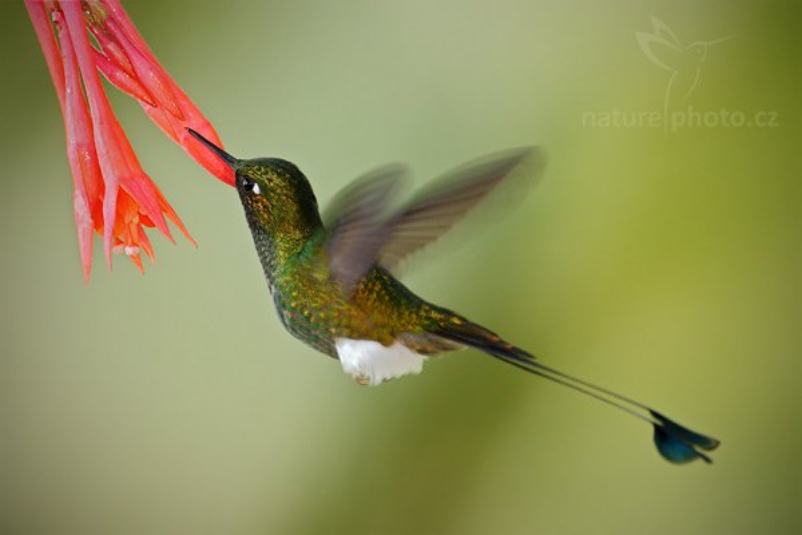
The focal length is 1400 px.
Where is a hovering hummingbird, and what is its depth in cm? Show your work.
Pixel: (365, 289)
Opposite edges: (189, 129), (710, 450)
Size in pixels = √((710 - 189)² + (450 - 129)²) = 612 px
Physical size ≈ 12.2 cm
Depth = focal length × physical size / size in pixels = 1400 × 12.2 / 612 = 27.9 cm
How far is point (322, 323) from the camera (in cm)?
28.7
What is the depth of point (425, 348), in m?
0.296
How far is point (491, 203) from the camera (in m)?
0.254
